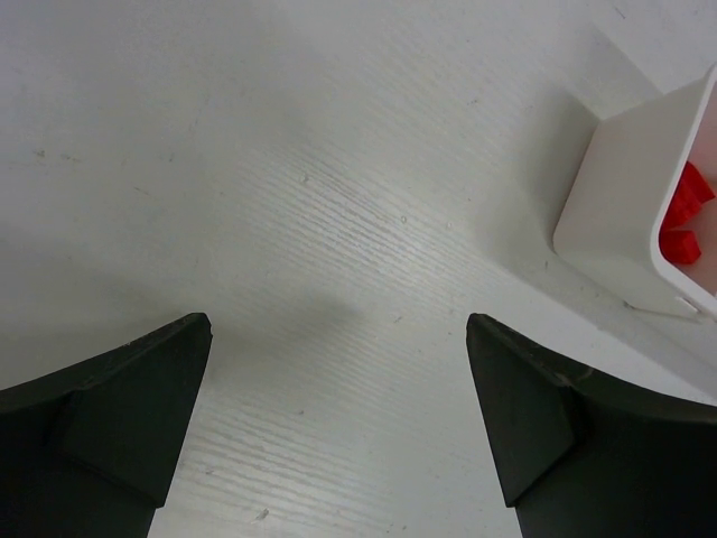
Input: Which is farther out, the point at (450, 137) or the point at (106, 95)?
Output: point at (450, 137)
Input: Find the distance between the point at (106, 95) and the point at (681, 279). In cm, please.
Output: 23.1
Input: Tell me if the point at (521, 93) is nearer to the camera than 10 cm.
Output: no
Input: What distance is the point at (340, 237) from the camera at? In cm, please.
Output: 18.7
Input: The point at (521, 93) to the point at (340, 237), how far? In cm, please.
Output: 12.1
